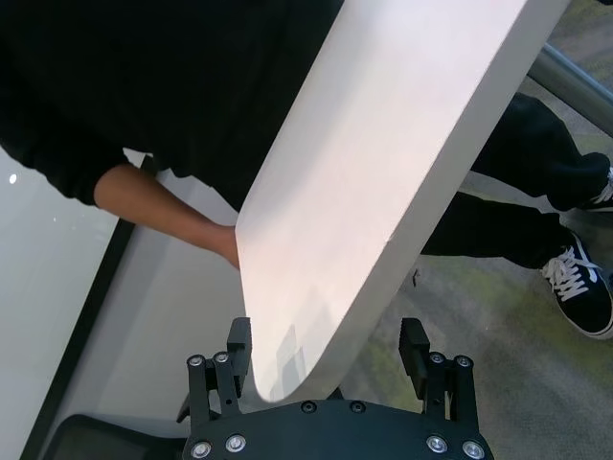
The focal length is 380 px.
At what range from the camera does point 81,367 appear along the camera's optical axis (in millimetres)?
1355

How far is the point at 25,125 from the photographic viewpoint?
19.19 inches

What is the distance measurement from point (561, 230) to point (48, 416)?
1752mm

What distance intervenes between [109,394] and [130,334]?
268 millimetres

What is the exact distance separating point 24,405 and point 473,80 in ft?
5.736

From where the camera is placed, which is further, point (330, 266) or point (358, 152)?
point (358, 152)

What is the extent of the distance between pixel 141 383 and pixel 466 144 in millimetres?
1573

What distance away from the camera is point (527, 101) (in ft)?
2.191

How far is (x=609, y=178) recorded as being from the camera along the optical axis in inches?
30.45

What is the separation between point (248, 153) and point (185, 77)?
13.2 cm

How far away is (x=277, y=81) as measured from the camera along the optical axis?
1.701ft

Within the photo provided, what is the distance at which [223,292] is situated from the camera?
1390mm

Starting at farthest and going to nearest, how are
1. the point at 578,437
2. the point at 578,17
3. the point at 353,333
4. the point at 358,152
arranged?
the point at 578,17 > the point at 578,437 > the point at 358,152 > the point at 353,333

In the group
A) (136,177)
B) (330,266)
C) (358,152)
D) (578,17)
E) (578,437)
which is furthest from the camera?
(578,17)

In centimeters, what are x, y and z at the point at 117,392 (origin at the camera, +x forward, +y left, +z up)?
(141.5, 70.2, -60.2)

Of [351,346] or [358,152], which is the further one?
[358,152]

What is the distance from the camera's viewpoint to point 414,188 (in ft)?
0.483

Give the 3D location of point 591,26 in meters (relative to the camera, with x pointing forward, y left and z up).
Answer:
(1.117, -0.865, 0.621)

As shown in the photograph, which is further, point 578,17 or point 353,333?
point 578,17

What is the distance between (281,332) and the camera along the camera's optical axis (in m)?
0.209

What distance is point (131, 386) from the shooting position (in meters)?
1.422

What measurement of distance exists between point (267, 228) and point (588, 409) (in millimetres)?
811

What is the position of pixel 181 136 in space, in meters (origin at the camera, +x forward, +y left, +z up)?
(0.523, 0.168, 0.136)
